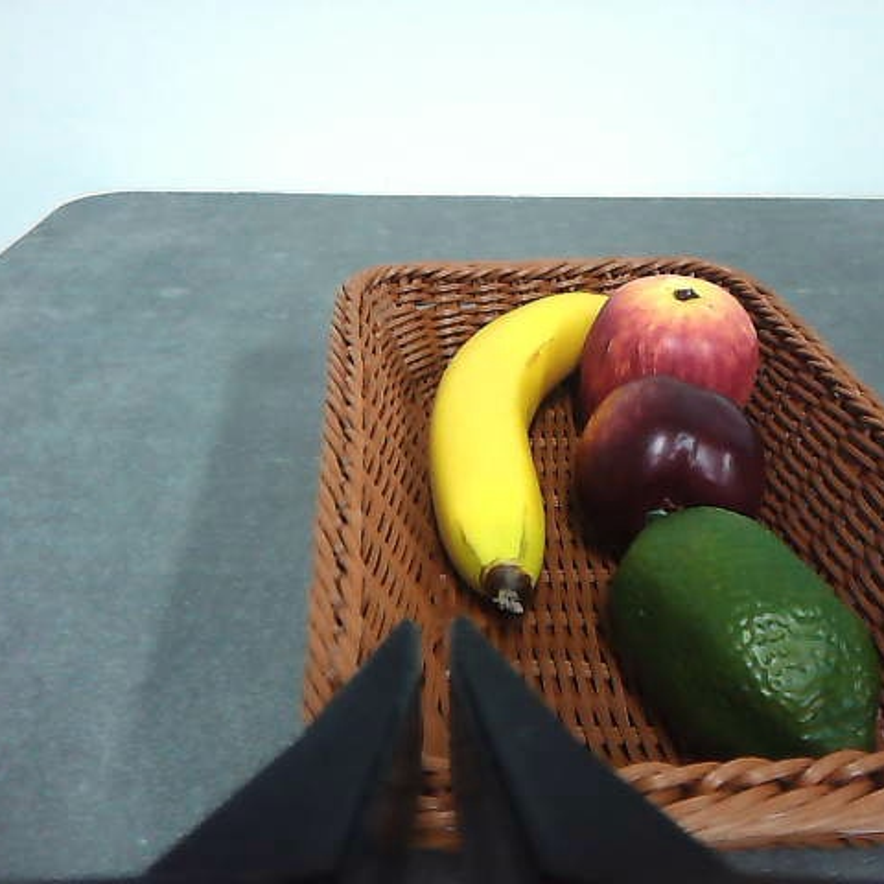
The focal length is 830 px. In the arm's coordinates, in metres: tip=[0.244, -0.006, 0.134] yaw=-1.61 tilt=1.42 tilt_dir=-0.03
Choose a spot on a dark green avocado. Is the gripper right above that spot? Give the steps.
Dark green avocado: pixel (744, 636)
Where the gripper would land: below the picture
Offset right in the picture ≈ 0.076 m
Offset up in the picture ≈ 0.068 m
Picture right, in the arm's axes = (cos(yaw), sin(yaw)) = (cos(-1.61), sin(-1.61)) = (-0.039, -0.999)
Picture up, in the arm's axes = (-sin(yaw), cos(yaw)) = (0.999, -0.039)
Move = offset right × picture right + offset up × picture up = 0.076 × (-0.039, -0.999) + 0.068 × (0.999, -0.039) = (0.065, -0.079) m
Target = tip + move = (0.244, -0.006) + (0.065, -0.079) = (0.309, -0.085) m
Distance to move = √(0.065² + (-0.079)²) = 0.102 m
Lined up (within 0.02 m)? 0.102 ≥ 0.02, so no
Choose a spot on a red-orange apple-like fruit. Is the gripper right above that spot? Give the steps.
Red-orange apple-like fruit: pixel (671, 336)
Where the gripper would land: below the picture
Offset right in the picture ≈ 0.088 m
Offset up in the picture ≈ 0.206 m
Picture right, in the arm's axes = (cos(yaw), sin(yaw)) = (cos(-1.61), sin(-1.61)) = (-0.039, -0.999)
Picture up, in the arm's axes = (-sin(yaw), cos(yaw)) = (0.999, -0.039)
Move = offset right × picture right + offset up × picture up = 0.088 × (-0.039, -0.999) + 0.206 × (0.999, -0.039) = (0.202, -0.096) m
Target = tip + move = (0.244, -0.006) + (0.202, -0.096) = (0.446, -0.102) m
Distance to move = √(0.202² + (-0.096)²) = 0.224 m
Lined up (within 0.02 m)? 0.224 ≥ 0.02, so no
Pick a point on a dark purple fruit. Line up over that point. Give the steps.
Dark purple fruit: pixel (665, 452)
Where the gripper would land: below the picture
Offset right in the picture ≈ 0.074 m
Offset up in the picture ≈ 0.147 m
Picture right, in the arm's axes = (cos(yaw), sin(yaw)) = (cos(-1.61), sin(-1.61)) = (-0.039, -0.999)
Picture up, in the arm's axes = (-sin(yaw), cos(yaw)) = (0.999, -0.039)
Move = offset right × picture right + offset up × picture up = 0.074 × (-0.039, -0.999) + 0.147 × (0.999, -0.039) = (0.144, -0.080) m
Target = tip + move = (0.244, -0.006) + (0.144, -0.080) = (0.388, -0.086) m
Distance to move = √(0.144² + (-0.080)²) = 0.165 m
Lined up before the move (within 0.02 m)? 0.165 ≥ 0.02, so no
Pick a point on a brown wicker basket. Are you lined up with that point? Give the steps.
Brown wicker basket: pixel (369, 463)
Where the gripper would land: below the picture
Offset right in the picture ≈ -0.023 m
Offset up in the picture ≈ 0.139 m
Picture right, in the arm's axes = (cos(yaw), sin(yaw)) = (cos(-1.61), sin(-1.61)) = (-0.039, -0.999)
Picture up, in the arm's axes = (-sin(yaw), cos(yaw)) = (0.999, -0.039)
Move = offset right × picture right + offset up × picture up = -0.023 × (-0.039, -0.999) + 0.139 × (0.999, -0.039) = (0.140, 0.018) m
Target = tip + move = (0.244, -0.006) + (0.140, 0.018) = (0.384, 0.012) m
Distance to move = √(0.140² + 0.018²) = 0.141 m
Lined up (within 0.02 m)? 0.141 ≥ 0.02, so no
